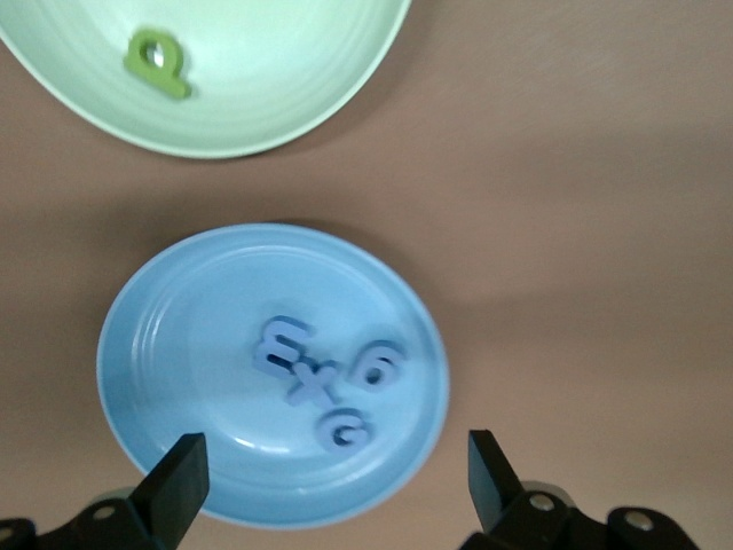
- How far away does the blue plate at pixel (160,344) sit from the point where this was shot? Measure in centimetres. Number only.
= 25.0
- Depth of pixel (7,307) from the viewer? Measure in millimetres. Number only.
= 253
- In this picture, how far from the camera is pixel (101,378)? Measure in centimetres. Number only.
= 23.3
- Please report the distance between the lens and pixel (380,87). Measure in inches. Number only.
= 8.7
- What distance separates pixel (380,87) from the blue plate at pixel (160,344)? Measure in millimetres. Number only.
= 184
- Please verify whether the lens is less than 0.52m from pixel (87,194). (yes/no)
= Yes
